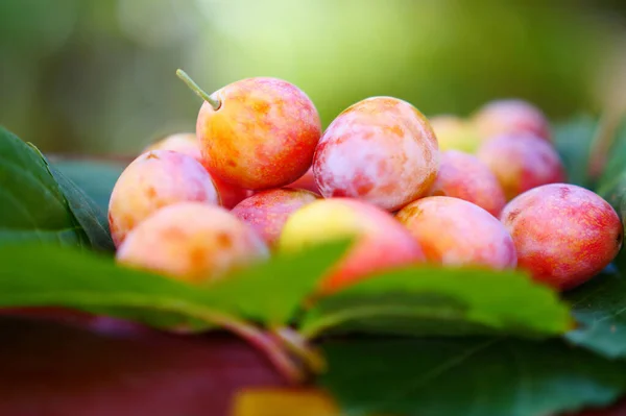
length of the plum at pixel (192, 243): 37 millimetres
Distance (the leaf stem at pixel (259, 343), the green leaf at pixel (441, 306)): 47 millimetres
